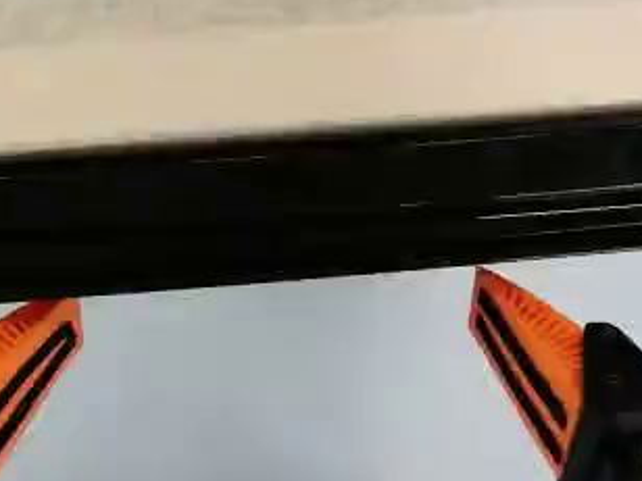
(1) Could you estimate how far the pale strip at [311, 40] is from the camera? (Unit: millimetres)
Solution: 129 millimetres
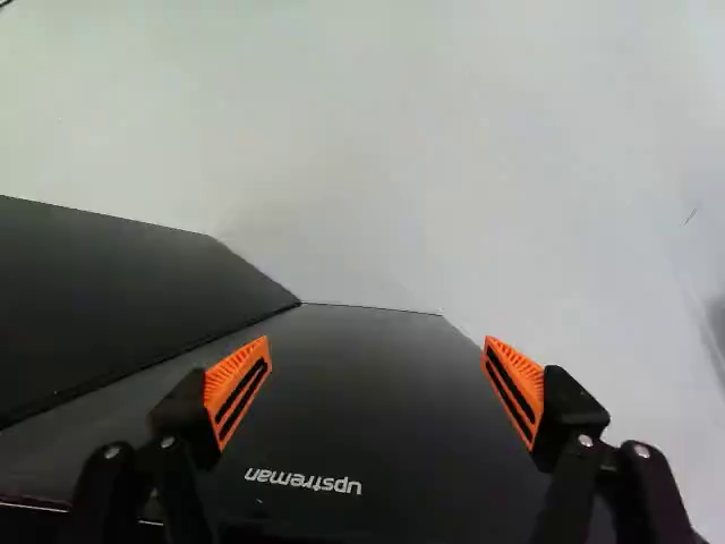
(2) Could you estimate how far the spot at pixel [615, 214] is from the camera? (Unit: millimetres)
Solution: 859 millimetres
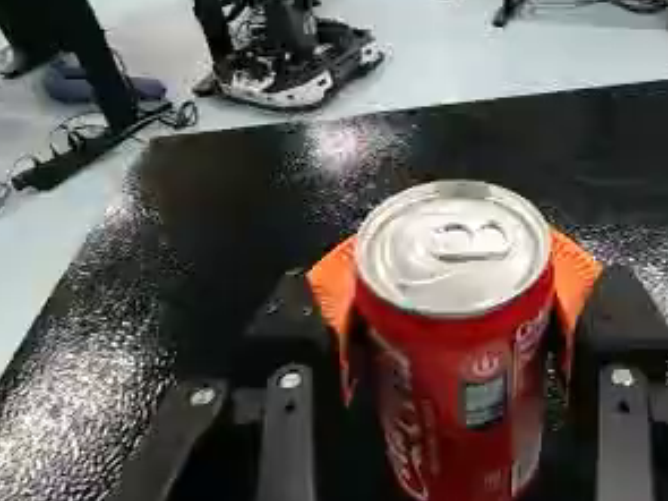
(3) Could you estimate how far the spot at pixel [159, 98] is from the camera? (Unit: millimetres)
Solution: 2380 millimetres
